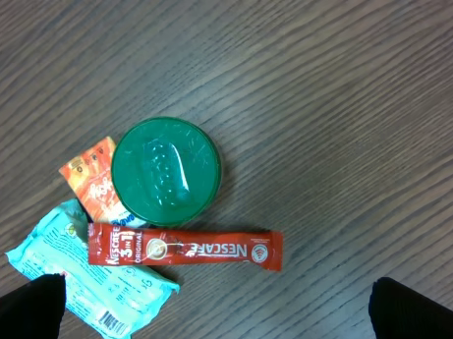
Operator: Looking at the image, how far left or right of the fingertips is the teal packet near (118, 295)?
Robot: Left 8.5cm
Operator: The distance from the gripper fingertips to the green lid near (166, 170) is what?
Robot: 10.9cm
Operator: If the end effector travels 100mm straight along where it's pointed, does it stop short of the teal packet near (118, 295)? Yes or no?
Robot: Yes
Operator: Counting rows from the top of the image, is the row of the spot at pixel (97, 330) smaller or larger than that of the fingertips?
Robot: Larger
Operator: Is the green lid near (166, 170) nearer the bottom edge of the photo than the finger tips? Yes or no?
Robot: No
